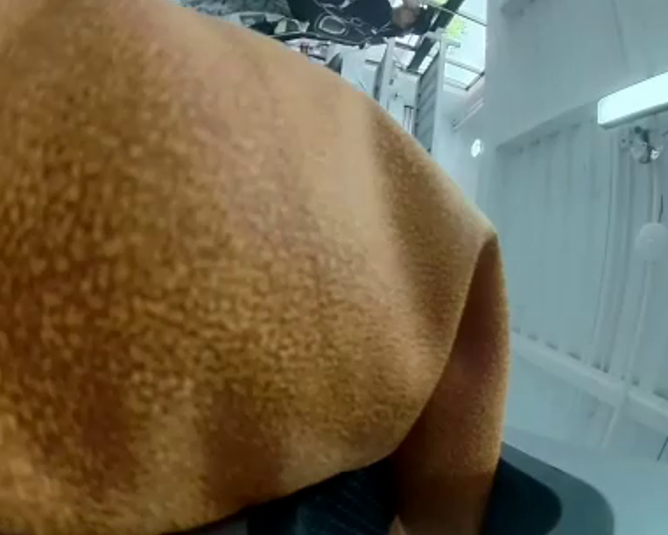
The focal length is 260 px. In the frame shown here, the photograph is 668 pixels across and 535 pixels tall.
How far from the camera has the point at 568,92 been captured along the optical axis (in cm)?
139.9

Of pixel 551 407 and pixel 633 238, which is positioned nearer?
pixel 633 238

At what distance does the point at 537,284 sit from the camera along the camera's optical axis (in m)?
1.753

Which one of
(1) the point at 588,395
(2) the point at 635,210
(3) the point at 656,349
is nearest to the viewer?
(3) the point at 656,349

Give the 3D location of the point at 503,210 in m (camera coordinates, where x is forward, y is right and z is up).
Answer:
(2.248, 1.643, 0.611)

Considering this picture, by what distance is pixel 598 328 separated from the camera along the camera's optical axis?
3.677 ft

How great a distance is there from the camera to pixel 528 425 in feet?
5.263

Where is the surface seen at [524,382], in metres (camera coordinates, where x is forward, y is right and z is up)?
(1.737, 1.578, -1.006)

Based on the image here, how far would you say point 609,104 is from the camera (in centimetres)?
81.6

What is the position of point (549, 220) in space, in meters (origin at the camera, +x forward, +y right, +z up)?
(1.665, 1.700, 0.423)

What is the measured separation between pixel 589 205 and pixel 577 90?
39.53 inches

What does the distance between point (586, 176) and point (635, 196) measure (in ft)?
1.481

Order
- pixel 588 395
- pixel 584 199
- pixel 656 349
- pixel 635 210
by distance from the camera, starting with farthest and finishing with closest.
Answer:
pixel 584 199 > pixel 588 395 > pixel 635 210 > pixel 656 349

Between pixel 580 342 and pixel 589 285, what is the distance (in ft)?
1.358

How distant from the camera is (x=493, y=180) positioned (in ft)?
7.321

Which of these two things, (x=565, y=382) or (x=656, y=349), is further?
(x=565, y=382)

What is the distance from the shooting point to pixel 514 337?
1.887m

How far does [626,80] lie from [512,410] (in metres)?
2.871

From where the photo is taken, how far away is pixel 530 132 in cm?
175.9

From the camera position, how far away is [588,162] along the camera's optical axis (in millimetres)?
1274

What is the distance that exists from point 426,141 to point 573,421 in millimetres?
2456

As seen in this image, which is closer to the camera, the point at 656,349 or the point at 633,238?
the point at 656,349

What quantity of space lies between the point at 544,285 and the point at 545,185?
881 millimetres
